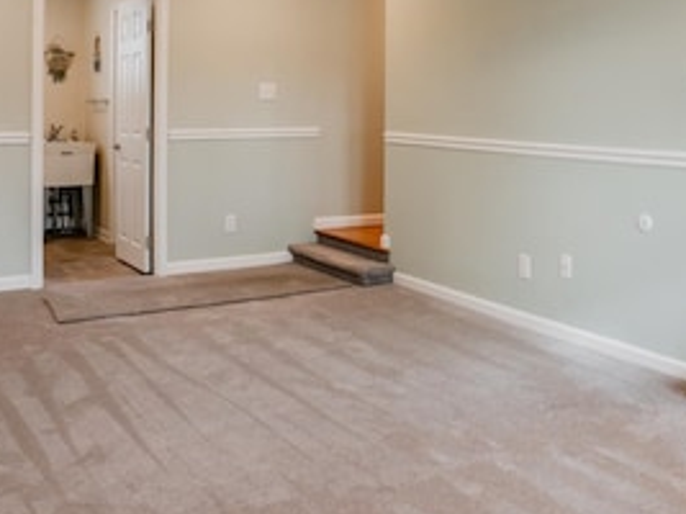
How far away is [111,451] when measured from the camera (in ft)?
10.3

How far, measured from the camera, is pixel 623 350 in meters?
4.09

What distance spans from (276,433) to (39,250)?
3097 millimetres

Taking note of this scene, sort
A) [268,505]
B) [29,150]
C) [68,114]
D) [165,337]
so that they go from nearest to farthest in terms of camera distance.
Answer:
1. [268,505]
2. [165,337]
3. [29,150]
4. [68,114]

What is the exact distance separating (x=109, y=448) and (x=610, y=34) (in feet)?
9.57

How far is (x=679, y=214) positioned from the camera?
12.3 feet

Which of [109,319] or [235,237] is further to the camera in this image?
[235,237]

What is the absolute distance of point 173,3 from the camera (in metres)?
5.84

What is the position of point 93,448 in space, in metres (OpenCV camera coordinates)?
(-0.89, 0.67, 3.15)

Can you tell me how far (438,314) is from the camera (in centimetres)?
498

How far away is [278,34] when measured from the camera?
626 centimetres

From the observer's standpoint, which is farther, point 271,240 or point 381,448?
point 271,240

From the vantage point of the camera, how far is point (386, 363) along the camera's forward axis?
408 centimetres

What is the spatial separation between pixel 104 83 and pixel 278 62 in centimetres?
178

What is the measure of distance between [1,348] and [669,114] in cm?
348

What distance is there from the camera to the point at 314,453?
308 centimetres

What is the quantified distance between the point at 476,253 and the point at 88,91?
4.45 meters

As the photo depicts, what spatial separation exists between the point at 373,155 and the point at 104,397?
12.1 ft

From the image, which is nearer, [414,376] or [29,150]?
[414,376]

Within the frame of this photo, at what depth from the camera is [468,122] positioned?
498 centimetres

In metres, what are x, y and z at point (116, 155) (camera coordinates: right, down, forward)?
(-1.82, -0.84, 6.74)

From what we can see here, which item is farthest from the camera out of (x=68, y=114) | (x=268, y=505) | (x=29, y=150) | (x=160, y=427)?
(x=68, y=114)

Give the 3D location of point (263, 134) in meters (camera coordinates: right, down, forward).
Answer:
(-0.61, -0.95, 6.33)
